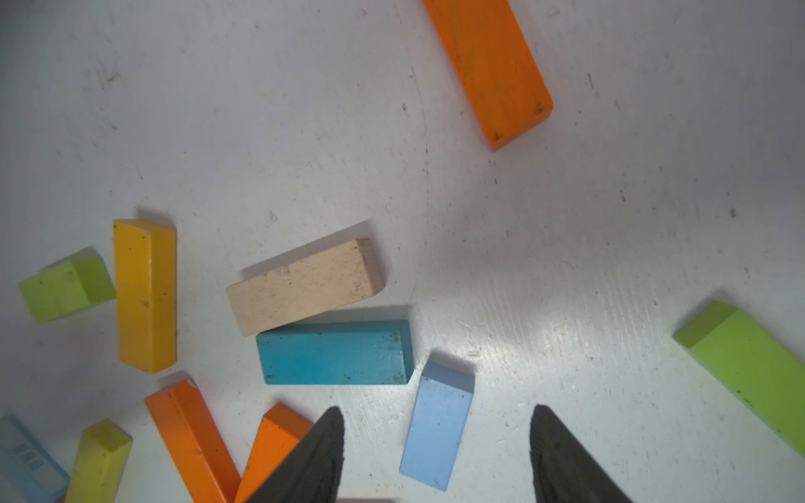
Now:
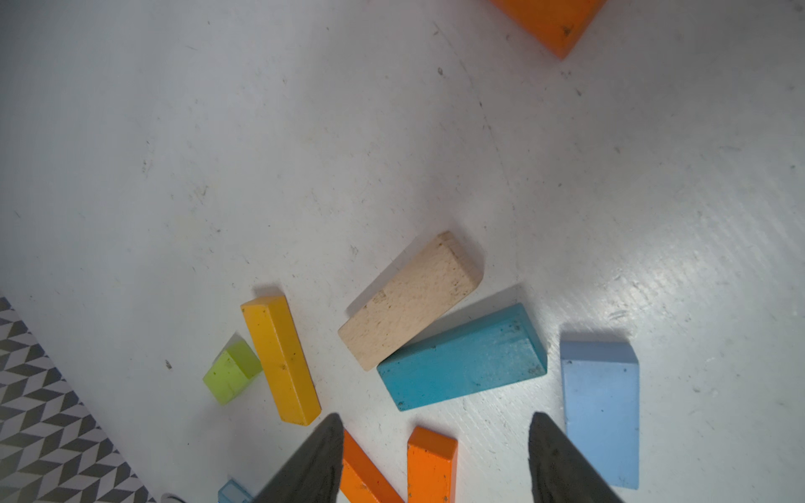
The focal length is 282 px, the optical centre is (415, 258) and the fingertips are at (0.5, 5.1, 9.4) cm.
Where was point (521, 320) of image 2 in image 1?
[401, 335]
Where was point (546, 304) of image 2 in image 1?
[426, 327]
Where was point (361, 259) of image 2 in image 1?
[277, 228]
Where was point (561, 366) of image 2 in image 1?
[420, 380]
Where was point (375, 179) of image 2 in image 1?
[317, 164]
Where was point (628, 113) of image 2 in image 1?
[521, 212]
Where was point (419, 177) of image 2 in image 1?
[358, 182]
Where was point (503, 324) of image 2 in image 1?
[386, 333]
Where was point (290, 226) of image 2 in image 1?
[210, 166]
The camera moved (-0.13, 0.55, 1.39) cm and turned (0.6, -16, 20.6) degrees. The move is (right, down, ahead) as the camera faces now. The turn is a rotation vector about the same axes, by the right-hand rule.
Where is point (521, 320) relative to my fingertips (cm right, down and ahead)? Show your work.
In image 1: (401, 335)
Lens distortion: small, but non-square pixels can throw off triangulation
Depth ≈ 12.2 cm
Right of the camera ≈ 4.6 cm
Down from the camera ≈ 2.5 cm
From the fingertips = (right, down, depth) − fingertips = (4.6, 2.5, 12.2) − (0.5, 5.1, 9.4) = (4.1, -2.6, 2.8) cm
Between the fingers? no
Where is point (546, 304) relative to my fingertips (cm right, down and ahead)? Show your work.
In image 1: (426, 327)
Lens distortion: small, but non-square pixels can throw off triangulation
Depth ≈ 12.6 cm
Right of the camera ≈ 5.8 cm
Down from the camera ≈ 1.9 cm
From the fingertips = (right, down, depth) − fingertips = (5.8, 1.9, 12.6) − (0.5, 5.1, 9.4) = (5.3, -3.2, 3.2) cm
Between the fingers? no
